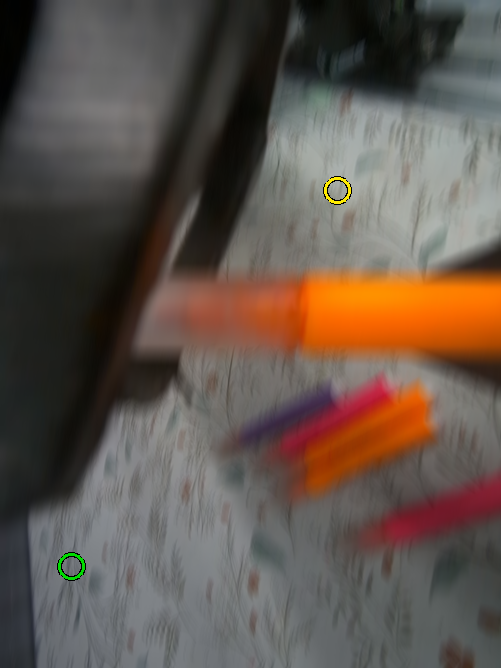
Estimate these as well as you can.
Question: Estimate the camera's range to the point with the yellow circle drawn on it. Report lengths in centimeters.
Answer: Roughly 27.9 centimetres from the viewpoint.

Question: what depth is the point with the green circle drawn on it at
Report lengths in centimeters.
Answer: Looks like 37.6 centimetres.

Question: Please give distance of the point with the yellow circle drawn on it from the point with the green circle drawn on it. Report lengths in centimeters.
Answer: ~52.1 centimetres

